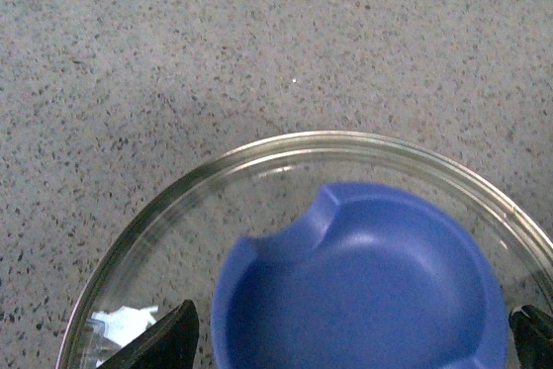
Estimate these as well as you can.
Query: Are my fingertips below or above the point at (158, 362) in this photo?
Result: In the photo, the fingertips are above the point at (158, 362).
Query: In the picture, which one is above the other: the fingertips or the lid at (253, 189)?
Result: The lid at (253, 189) appears above the fingertips in the picture.
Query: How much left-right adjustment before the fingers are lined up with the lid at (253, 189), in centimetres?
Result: Estimate: 3.2 cm left.
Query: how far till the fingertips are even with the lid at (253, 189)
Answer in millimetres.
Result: Around 62 mm forward.
